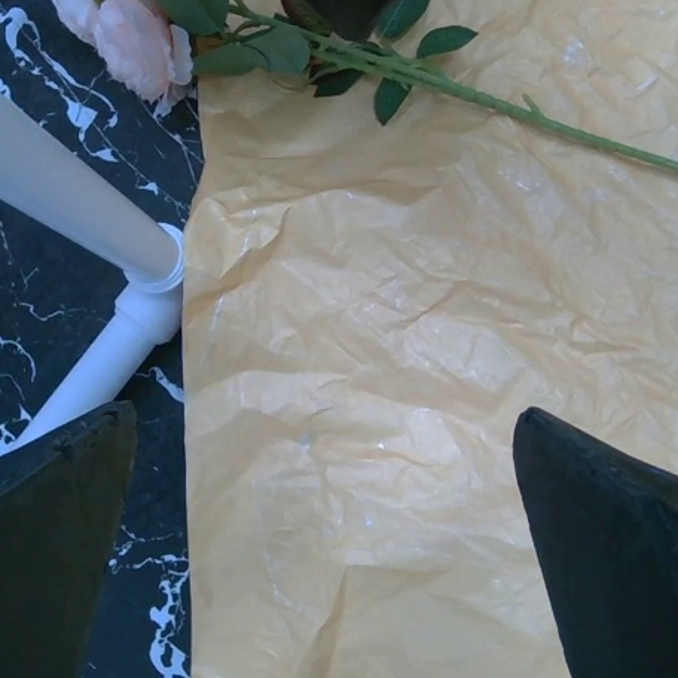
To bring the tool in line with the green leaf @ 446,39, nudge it right.
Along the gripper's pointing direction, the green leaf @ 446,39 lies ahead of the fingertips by 24.4 cm.
